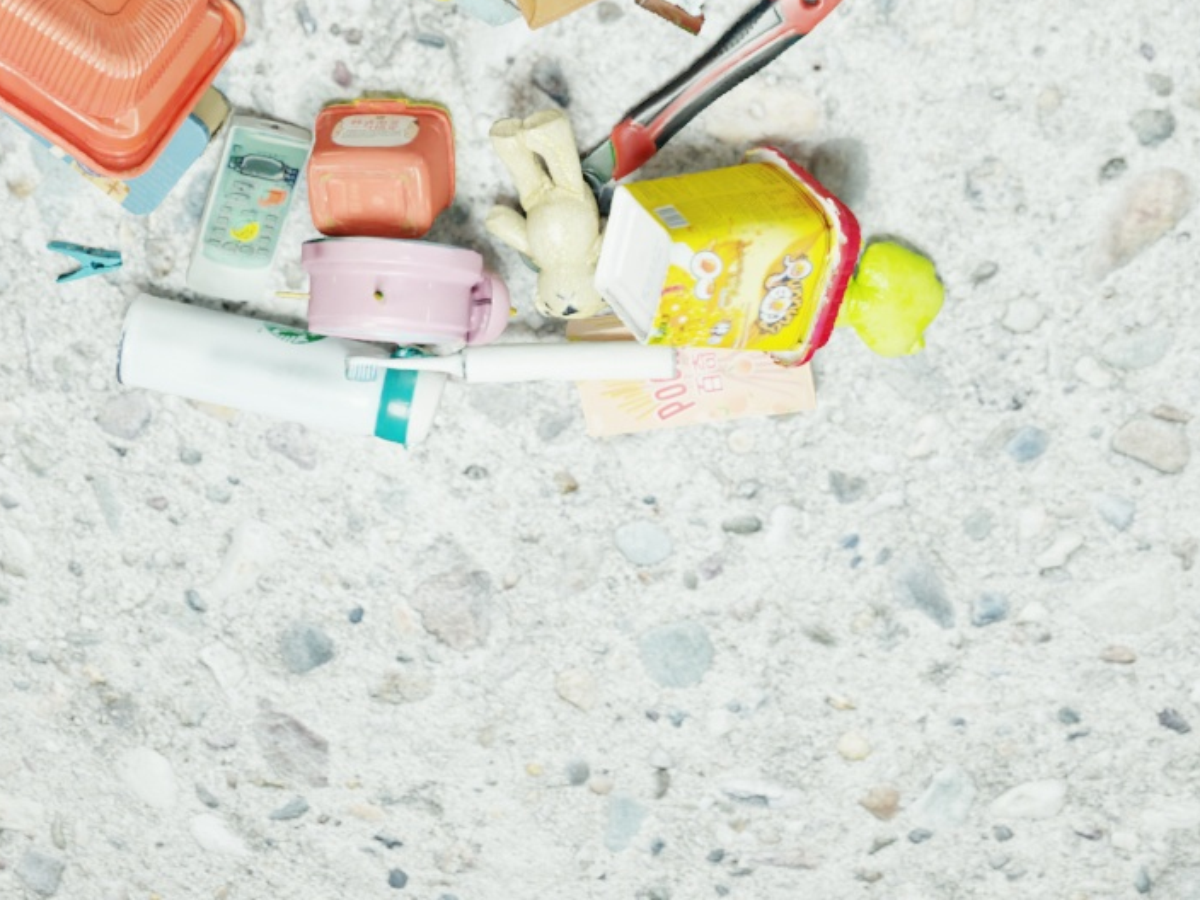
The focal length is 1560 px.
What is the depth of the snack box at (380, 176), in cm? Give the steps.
Edge pixels: (305, 168), (455, 168)
Physical span: about 9.6 cm
Span in pixels = 455 - 305 = 150 px
Depth = focal length * physical span / span in pixels = 1560 * 9.6 / 150 = 99.8 cm
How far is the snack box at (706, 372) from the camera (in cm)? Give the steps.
Edge pixels: (579, 396), (811, 369)
Physical span: about 15.8 cm
Span in pixels = sqrt((811 - 579)^2 + (396 - 369)^2) = 234 px
Depth = focal length * physical span / span in pixels = 1560 * 15.8 / 234 = 105.3 cm
